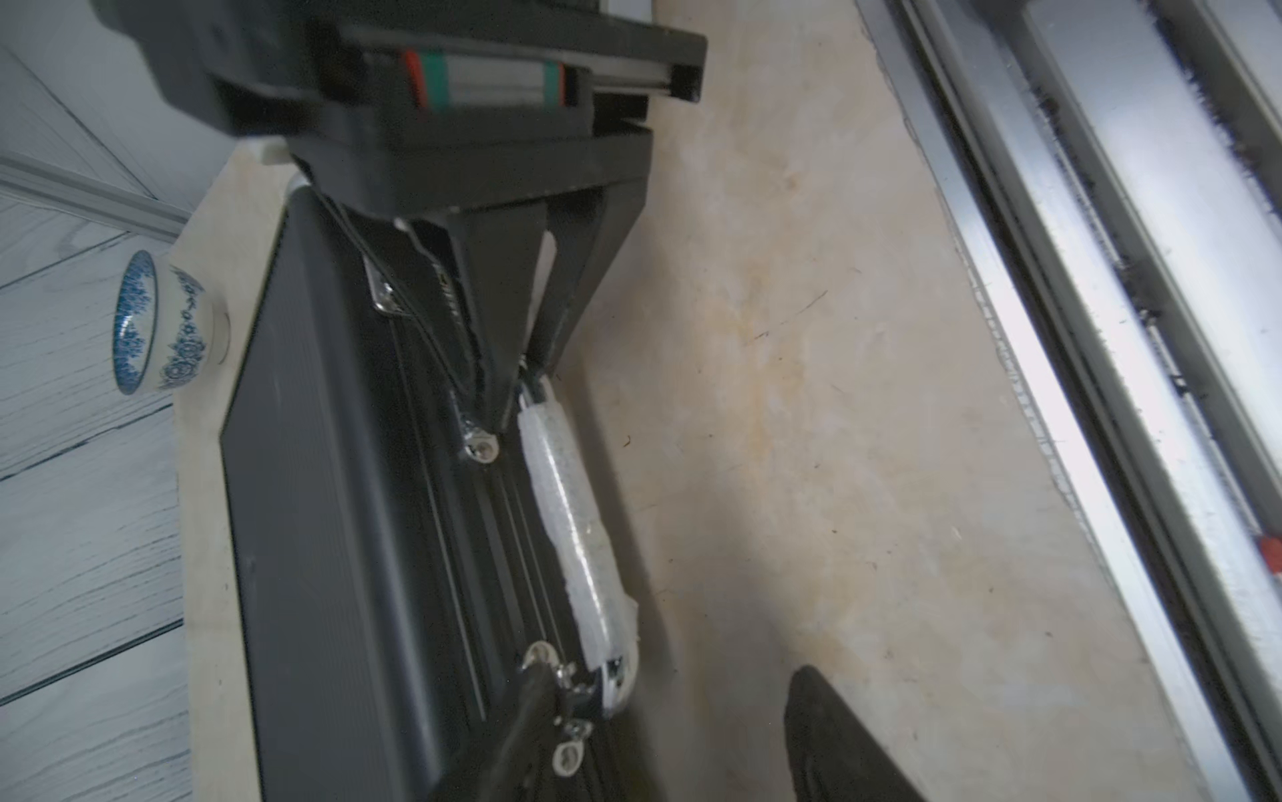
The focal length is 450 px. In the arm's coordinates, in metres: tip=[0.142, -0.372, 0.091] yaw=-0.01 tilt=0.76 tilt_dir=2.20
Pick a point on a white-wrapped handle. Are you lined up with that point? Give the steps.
White-wrapped handle: pixel (575, 528)
Going straight down, the gripper lands at: (766, 594)
Error right in the image ≈ -0.037 m
Error up in the image ≈ 0.027 m
Image right, in the arm's axes = (cos(yaw), sin(yaw)) = (cos(-0.01), sin(-0.01)) = (1.000, -0.010)
Image up, in the arm's axes = (-sin(yaw), cos(yaw)) = (0.010, 1.000)
Move = error right * image right + error up * image up = -0.037 * (1.000, -0.010) + 0.027 * (0.010, 1.000) = (-0.037, 0.027) m
New position = tip + move = (0.142, -0.372) + (-0.037, 0.027) = (0.105, -0.345) m
Distance to move = sqrt((-0.037)^2 + 0.027^2) = 0.046 m
Lined up (within 0.02 m)? 0.046 >= 0.02, so no
